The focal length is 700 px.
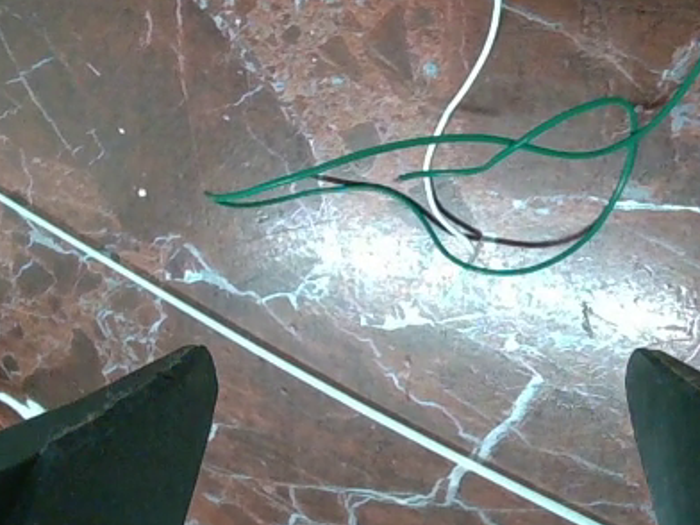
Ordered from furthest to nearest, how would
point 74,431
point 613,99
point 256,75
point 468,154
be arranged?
1. point 256,75
2. point 468,154
3. point 613,99
4. point 74,431

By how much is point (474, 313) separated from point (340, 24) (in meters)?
0.107

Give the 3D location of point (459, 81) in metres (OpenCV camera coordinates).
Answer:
(0.034, -0.055, 0.213)

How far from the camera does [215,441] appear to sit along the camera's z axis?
0.334 meters

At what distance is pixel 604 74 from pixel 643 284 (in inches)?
2.67

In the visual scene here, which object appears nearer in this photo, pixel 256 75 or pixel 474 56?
pixel 474 56

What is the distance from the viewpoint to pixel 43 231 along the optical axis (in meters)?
0.320

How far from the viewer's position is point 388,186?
239mm

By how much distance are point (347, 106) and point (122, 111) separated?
94 millimetres

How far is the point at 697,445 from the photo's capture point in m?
0.103

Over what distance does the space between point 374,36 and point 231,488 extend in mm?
229

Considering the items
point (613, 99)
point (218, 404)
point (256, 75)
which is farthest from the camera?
point (218, 404)

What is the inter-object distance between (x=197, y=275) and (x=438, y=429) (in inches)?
4.56

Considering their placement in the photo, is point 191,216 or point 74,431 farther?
point 191,216

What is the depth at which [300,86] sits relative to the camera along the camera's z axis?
0.778ft

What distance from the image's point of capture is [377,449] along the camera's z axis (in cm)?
29.3

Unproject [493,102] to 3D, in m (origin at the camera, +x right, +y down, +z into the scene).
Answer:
(0.044, -0.049, 0.211)

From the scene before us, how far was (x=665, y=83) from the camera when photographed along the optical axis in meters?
0.188

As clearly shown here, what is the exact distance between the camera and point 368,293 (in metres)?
0.261

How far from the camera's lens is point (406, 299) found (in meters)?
0.255

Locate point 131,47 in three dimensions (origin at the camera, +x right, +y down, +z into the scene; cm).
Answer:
(-7.7, -7.7, 25.9)

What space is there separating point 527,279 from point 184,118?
13.6cm

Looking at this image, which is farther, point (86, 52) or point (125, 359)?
point (125, 359)
